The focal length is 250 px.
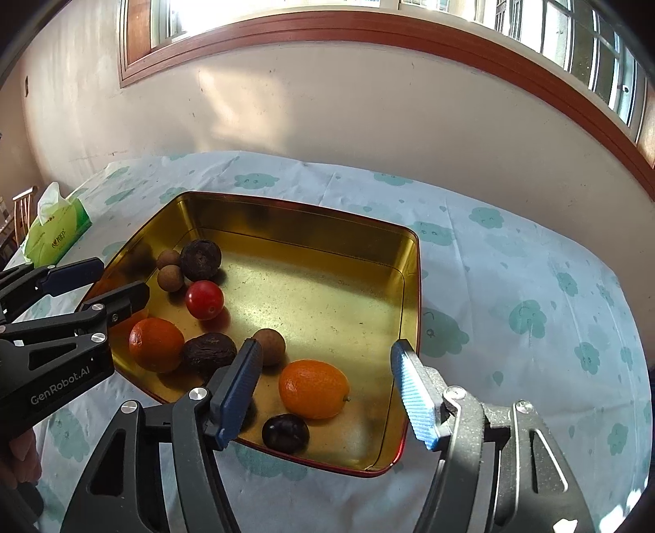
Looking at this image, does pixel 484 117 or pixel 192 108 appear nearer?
pixel 484 117

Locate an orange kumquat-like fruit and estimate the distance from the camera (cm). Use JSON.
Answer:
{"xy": [313, 388], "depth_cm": 12.8}

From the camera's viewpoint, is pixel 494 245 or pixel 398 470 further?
pixel 494 245

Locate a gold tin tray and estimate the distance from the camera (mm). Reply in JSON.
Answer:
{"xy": [311, 230], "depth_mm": 223}

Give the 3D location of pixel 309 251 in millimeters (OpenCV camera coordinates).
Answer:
(-16, -26, 239)

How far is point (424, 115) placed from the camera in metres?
0.360

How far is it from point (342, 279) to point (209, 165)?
31.7cm

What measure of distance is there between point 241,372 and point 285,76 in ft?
1.702

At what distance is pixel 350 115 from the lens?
405 millimetres

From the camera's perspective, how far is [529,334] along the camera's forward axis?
0.596 feet

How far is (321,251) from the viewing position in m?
0.239

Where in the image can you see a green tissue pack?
[57,230]

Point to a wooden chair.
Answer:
(23, 209)

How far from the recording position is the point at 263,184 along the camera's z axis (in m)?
0.329

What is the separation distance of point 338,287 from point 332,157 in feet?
1.212

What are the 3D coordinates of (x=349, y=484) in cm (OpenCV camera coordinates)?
(1.4, 12.3, 11.3)

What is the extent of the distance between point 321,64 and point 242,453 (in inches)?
21.59

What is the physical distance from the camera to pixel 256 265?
22.5cm

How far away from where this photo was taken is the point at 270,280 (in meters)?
0.214

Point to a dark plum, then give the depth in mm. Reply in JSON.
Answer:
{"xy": [285, 433], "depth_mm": 117}

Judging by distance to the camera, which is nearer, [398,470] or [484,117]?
[398,470]

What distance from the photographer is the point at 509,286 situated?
0.223 meters
